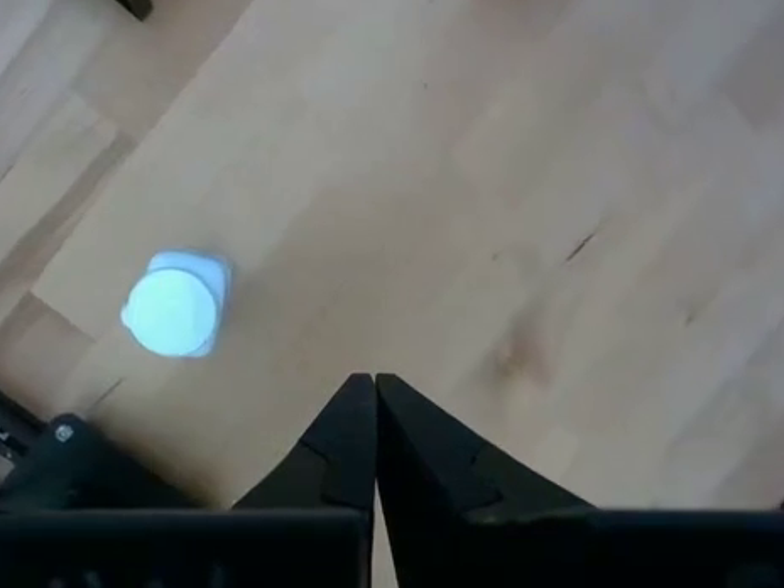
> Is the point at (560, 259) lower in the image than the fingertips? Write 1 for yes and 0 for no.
0
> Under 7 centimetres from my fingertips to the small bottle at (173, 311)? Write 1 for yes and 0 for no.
0
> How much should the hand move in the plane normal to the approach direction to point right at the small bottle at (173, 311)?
left by 7.5 centimetres; down by 2.8 centimetres
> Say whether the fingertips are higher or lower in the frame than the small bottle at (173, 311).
lower
